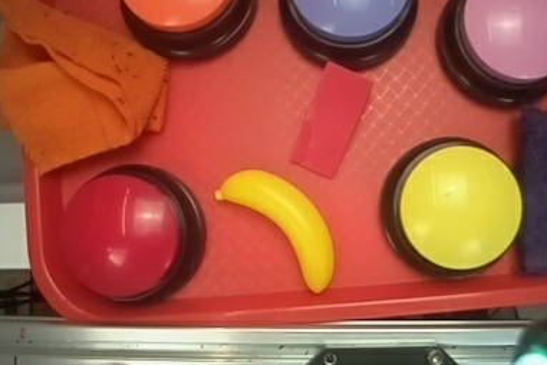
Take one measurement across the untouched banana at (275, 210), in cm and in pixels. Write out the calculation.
Physical span ≈ 8.3 cm
Opposite edges: (235, 172), (334, 268)
Span in the image = sqrt((334 - 235)^2 + (268 - 172)^2) = 138 px
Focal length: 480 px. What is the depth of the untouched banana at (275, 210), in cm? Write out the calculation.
Distance from the camera = focal length * physical span / span in the image = 480 * 8.3 / 138 = 28.9 cm
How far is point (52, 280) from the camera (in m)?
0.285
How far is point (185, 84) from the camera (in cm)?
29.8
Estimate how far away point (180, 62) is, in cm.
29.7
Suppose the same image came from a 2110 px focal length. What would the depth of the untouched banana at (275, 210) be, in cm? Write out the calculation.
Distance from the camera = focal length * physical span / span in the image = 2110 * 8.3 / 138 = 126.9 cm
